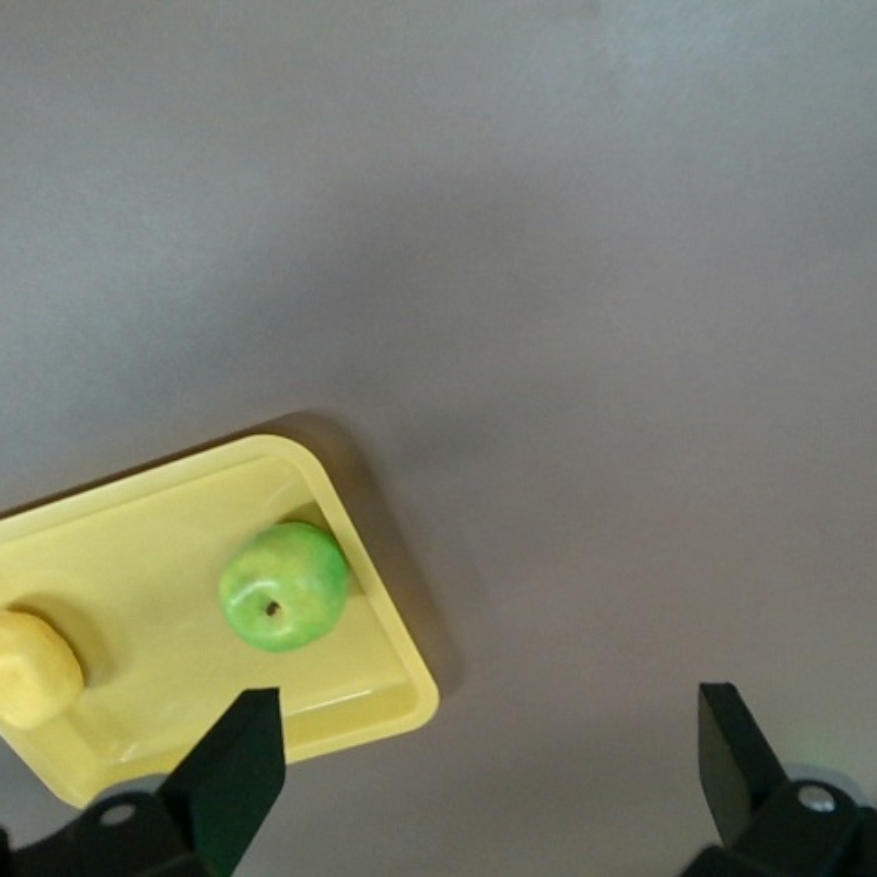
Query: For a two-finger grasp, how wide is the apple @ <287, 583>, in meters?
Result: roughly 0.08 m
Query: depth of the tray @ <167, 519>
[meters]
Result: 0.49 m or so.
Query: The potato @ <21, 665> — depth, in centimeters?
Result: Around 49 cm.
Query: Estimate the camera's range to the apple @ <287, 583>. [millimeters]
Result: I'd estimate 442 mm.
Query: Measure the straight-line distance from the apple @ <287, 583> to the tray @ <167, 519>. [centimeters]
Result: Roughly 12 cm in a straight line.
